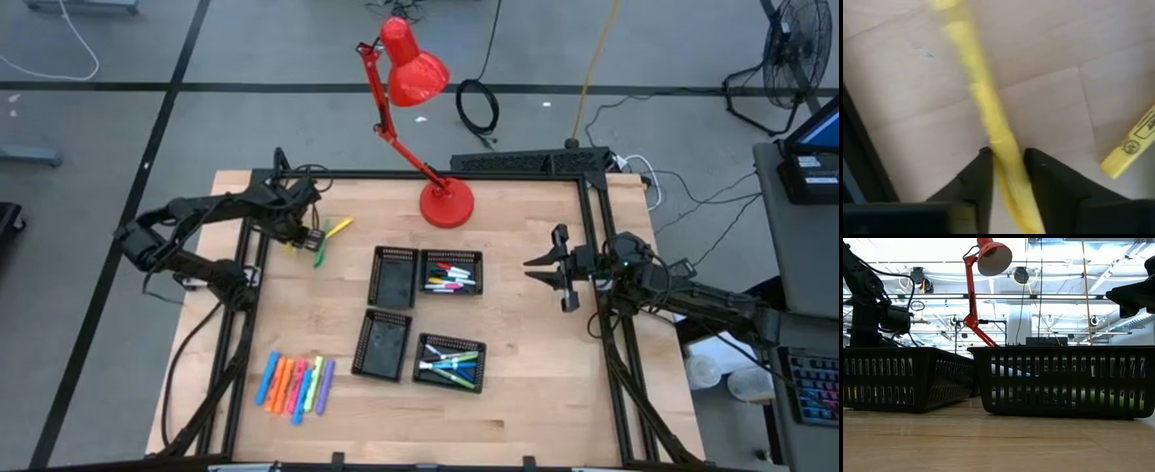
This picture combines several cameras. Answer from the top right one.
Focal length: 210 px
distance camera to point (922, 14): 84 mm
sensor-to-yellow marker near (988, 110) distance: 90 mm
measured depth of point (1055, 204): 73 mm
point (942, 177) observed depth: 110 mm
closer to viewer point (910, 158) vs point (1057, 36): point (1057, 36)
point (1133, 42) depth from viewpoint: 86 mm
